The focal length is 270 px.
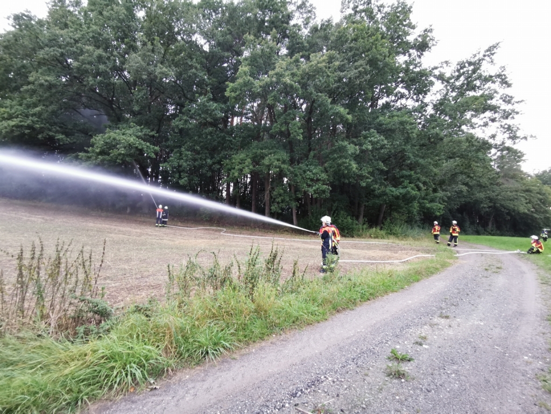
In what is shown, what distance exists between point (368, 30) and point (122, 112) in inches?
879

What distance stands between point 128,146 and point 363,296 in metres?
19.4

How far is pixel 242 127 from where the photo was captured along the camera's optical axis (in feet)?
74.1

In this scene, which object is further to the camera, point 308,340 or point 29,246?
point 29,246

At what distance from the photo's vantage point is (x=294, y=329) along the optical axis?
3.79 m

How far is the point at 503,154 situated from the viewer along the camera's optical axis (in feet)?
100

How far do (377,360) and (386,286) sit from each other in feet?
10.0

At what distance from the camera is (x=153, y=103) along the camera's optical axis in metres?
24.5

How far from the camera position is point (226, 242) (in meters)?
12.6

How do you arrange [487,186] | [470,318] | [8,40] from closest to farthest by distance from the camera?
[470,318], [8,40], [487,186]

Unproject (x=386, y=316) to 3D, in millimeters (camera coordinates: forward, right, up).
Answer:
(4363, 1803, -1776)

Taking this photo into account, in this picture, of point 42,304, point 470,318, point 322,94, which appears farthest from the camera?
point 322,94

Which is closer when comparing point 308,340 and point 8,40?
point 308,340

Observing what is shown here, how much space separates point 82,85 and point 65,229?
50.9 feet

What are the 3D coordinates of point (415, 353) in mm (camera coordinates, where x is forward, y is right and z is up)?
(3227, 1682, -1759)

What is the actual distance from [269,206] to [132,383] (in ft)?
69.8

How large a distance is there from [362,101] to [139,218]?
21216 mm

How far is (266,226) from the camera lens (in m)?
22.1

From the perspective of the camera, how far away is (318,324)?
13.2 ft

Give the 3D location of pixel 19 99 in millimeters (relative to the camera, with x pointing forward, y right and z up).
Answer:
(22062, -21031, 8805)

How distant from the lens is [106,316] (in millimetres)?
3373

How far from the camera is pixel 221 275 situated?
4656 millimetres
